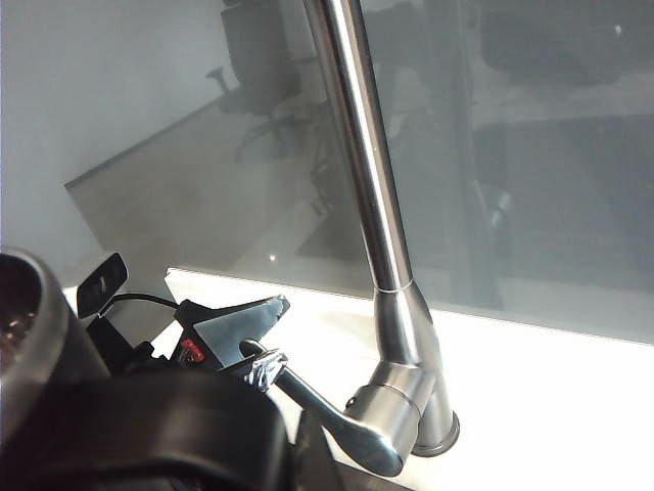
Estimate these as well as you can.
Which is nearer to the camera, would you say: pixel x=122, y=134 or pixel x=354, y=87?
a: pixel x=354, y=87
b: pixel x=122, y=134
a
What's the z-distance of pixel x=510, y=258 from the camera?
a: 12.7 inches
b: 6.3 inches
c: 3.1 inches
d: 25.8 inches
a
Which is farther out, pixel x=296, y=316 or pixel x=578, y=361?
a: pixel x=578, y=361
b: pixel x=296, y=316
b
Distance of pixel x=439, y=183 from the lens?
a: 12.5 inches
b: 25.9 inches
a
If I'm looking through this camera, how far away is pixel x=588, y=392?
a: 27.4 inches
b: 2.9 inches
c: 6.1 inches
d: 13.0 inches
d
Judging from the image, how far is pixel x=122, y=134 from pixel x=588, y=392?
a: 17.5 inches
b: 9.4 inches
a
